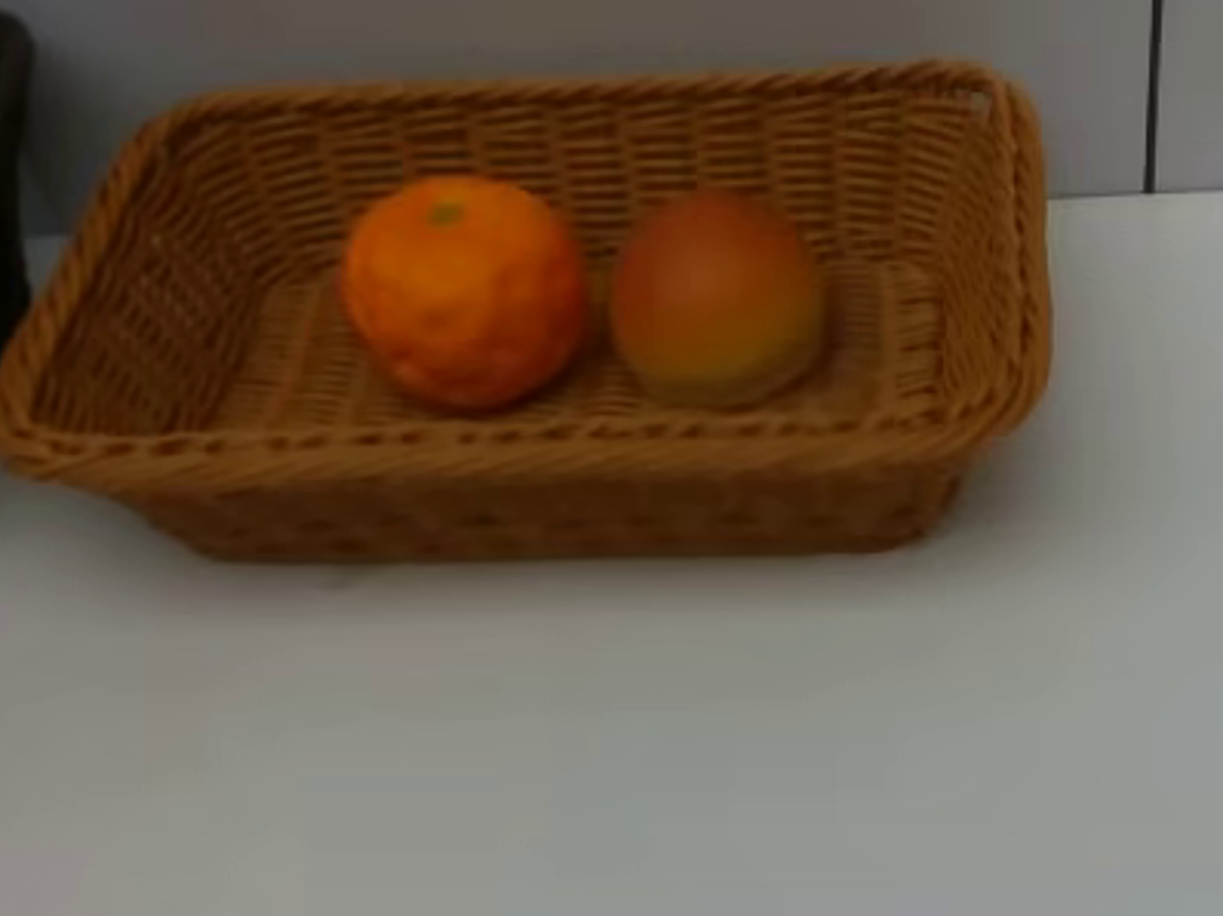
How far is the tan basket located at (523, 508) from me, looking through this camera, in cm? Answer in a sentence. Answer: From where the picture was taken, the tan basket located at (523, 508) is about 53.4 centimetres away.
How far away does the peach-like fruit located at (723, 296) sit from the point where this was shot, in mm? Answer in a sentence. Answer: Relative to the camera, the peach-like fruit located at (723, 296) sits at a depth of 564 millimetres.
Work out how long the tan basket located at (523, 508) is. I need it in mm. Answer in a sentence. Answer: The longest side of the tan basket located at (523, 508) is approximately 300 millimetres.
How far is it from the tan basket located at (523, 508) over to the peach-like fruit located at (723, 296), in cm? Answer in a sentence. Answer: From the tan basket located at (523, 508) to the peach-like fruit located at (723, 296) it is 9.2 centimetres.
